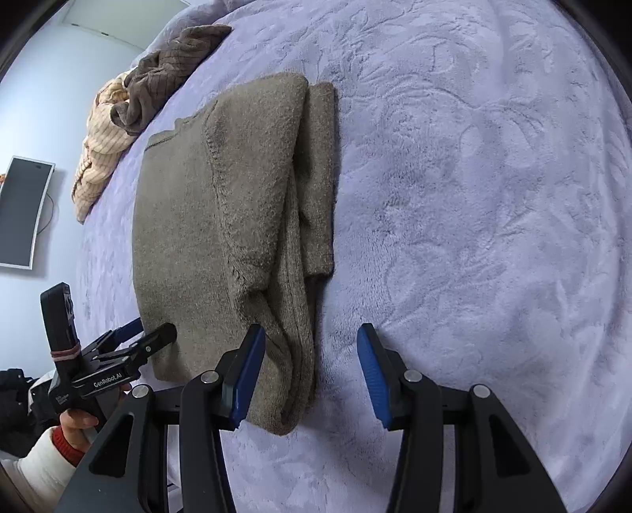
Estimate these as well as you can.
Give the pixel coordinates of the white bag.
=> I don't see a white bag.
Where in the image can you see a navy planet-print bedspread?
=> I'd need a view that shows the navy planet-print bedspread, and this one doesn't.
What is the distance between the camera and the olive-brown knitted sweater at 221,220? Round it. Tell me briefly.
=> Roughly 0.14 metres.
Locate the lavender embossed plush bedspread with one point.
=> 474,197
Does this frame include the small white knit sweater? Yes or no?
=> no
